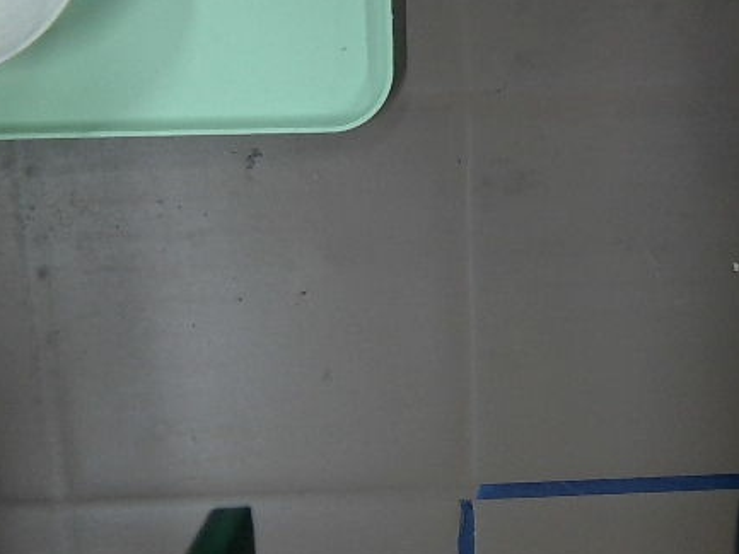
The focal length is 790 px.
Q1. How far apart, point to point, are the surface at [171, 246] and the surface at [127, 403] (millimeters)?
A1. 99

Q2. Let me know the depth of the surface at [337, 113]. (in millimeters)
A2. 435

Q3. From the camera, how far is the surface at [362, 517] (millimeters)?
A3. 493

